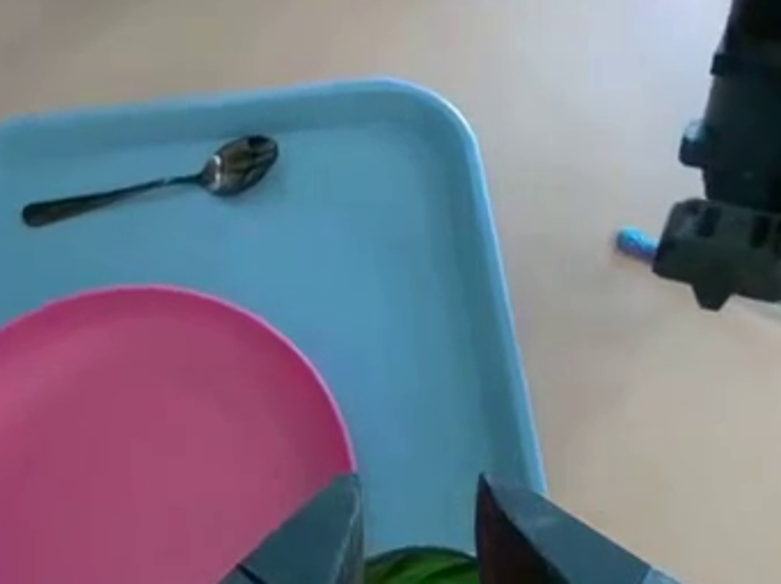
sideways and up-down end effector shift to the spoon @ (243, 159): Left 89 mm and up 27 mm
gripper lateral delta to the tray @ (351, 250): Left 18 mm
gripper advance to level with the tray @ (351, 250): 375 mm
